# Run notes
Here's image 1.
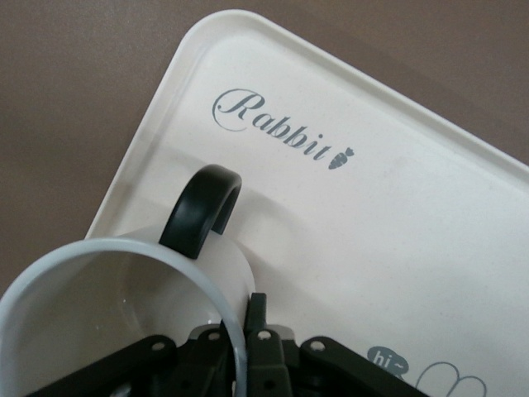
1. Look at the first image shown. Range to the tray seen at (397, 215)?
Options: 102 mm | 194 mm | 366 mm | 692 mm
194 mm
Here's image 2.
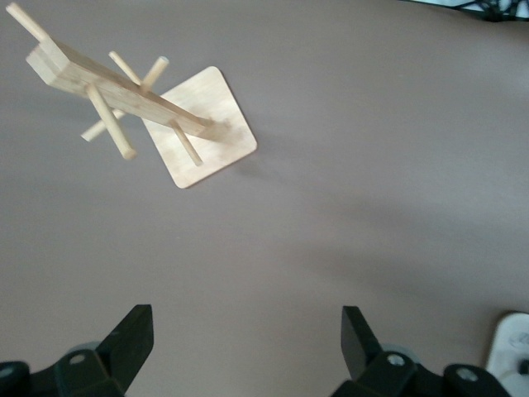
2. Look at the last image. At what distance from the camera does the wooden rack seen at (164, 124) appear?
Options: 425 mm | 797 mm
425 mm
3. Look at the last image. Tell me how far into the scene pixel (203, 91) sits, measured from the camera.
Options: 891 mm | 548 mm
548 mm
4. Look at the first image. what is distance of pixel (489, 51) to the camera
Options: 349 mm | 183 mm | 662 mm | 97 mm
183 mm
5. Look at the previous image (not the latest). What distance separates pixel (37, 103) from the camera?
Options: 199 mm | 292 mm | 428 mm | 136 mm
199 mm
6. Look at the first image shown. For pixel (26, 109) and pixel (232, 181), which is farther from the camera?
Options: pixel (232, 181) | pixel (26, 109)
pixel (26, 109)
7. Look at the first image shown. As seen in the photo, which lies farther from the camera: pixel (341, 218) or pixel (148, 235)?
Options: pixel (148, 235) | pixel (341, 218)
pixel (341, 218)
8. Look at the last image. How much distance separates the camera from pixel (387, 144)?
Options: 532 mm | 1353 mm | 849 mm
532 mm
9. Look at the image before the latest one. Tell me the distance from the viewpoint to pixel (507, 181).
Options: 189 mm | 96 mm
189 mm
